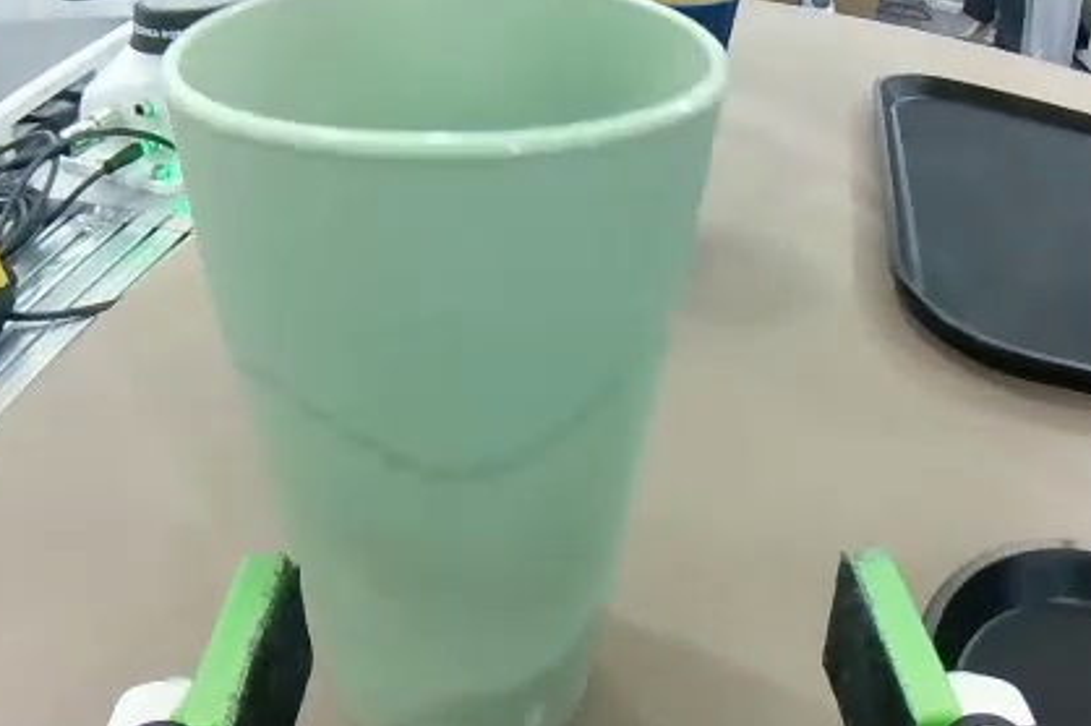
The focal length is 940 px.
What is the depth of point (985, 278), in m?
0.409
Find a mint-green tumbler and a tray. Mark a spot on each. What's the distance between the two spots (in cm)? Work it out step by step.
Mint-green tumbler: at (445, 168), depth ≈ 10.6 cm
Tray: at (1071, 246), depth ≈ 44.7 cm
Offset across the image ≈ 27.2 cm
Depth offset = 44.7 - 10.6 = 34.1 cm
Total distance = sqrt(offset across the image^2 + depth offset^2) = sqrt(27.2^2 + 34.1^2) = 43.6 cm
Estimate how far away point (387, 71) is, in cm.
17.7
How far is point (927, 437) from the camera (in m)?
0.323
